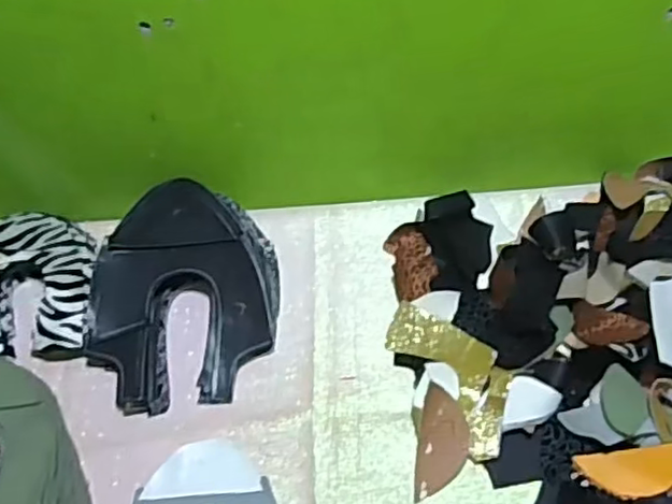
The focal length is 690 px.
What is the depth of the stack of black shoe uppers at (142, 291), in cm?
74.6
